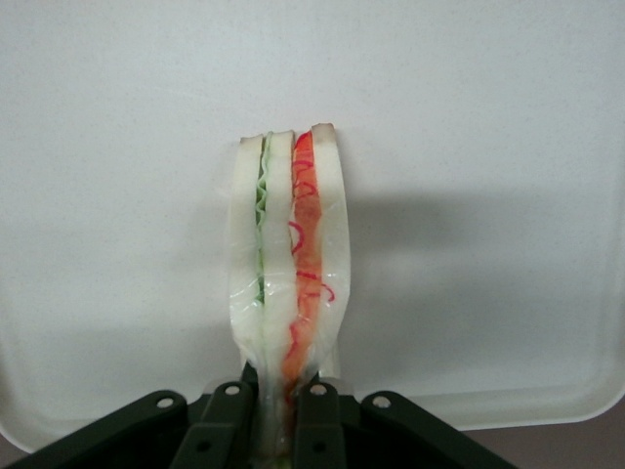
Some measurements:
which of the tray at (118, 148) and the sandwich at (287, 274) does the camera see from farther away
the tray

which of the point at (154, 421) and the point at (475, 249) does the camera see from farther away
the point at (475, 249)

which of the point at (245, 434) and the point at (387, 321) does the camera see from farther away
the point at (387, 321)

which of the point at (561, 357) and the point at (131, 43) does the camera see from farther away
the point at (561, 357)

